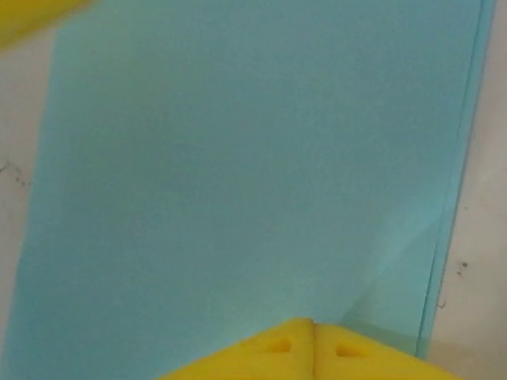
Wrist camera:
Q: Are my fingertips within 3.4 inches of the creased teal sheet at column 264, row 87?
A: yes
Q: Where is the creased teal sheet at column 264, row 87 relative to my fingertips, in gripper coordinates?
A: left: 0.4 inches, up: 1.7 inches and forward: 0.8 inches
